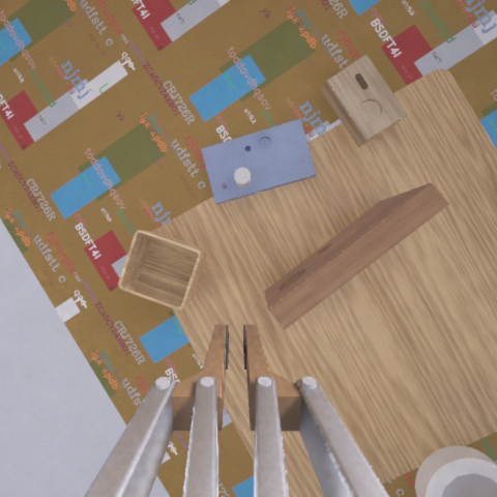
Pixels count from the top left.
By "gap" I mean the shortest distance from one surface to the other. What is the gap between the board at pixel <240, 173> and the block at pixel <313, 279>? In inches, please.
2.6 inches
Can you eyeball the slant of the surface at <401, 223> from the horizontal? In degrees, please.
0°
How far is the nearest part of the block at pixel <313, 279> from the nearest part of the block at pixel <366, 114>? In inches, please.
2.5 inches
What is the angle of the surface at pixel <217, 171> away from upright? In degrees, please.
90°
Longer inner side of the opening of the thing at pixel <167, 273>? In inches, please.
2.6 inches
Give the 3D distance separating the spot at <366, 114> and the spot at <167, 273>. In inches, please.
10.7 inches
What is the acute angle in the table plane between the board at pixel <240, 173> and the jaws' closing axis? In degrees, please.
15°
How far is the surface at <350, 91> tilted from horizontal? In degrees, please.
0°
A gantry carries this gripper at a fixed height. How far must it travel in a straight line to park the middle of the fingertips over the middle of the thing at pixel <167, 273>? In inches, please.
3.4 inches
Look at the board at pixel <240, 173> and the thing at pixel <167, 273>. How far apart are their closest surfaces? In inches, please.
2.1 inches
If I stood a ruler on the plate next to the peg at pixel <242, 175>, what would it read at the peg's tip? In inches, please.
0.7 inches
